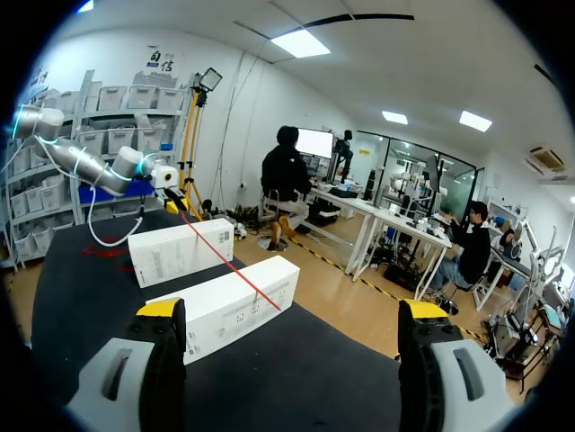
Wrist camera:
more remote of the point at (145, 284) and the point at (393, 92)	the point at (393, 92)
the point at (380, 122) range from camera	4.57m
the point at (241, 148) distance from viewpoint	2.77m
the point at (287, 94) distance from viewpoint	3.00m
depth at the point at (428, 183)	2.20m
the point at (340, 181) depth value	3.27m
